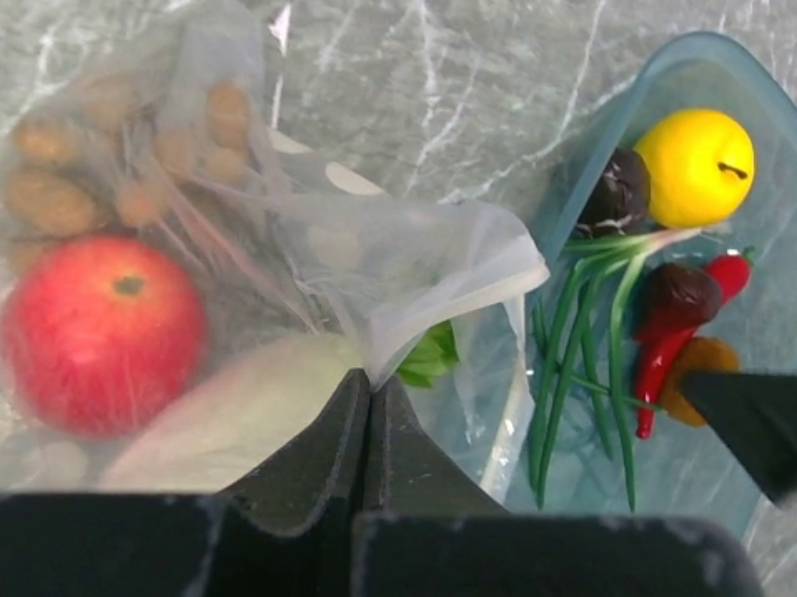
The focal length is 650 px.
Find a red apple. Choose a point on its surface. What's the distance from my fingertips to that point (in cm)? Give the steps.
Where the fingertips would meet: pixel (377, 389), depth ≈ 14.9 cm
Red apple: pixel (100, 333), depth ≈ 23.9 cm
Forward = object depth − fingertip depth = 23.9 − 14.9 = 9.0 cm
Right of the fingertips ≈ -10.6 cm
Down from the fingertips ≈ -1.0 cm
Distance = √(forward² + right² + down²) = √(9.0² + (-10.6)² + (-1.0)²) = 13.9 cm
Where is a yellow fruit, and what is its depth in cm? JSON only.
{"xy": [693, 165], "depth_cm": 41.4}
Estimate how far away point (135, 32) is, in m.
0.31
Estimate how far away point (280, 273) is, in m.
0.30
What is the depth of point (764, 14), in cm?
53.3
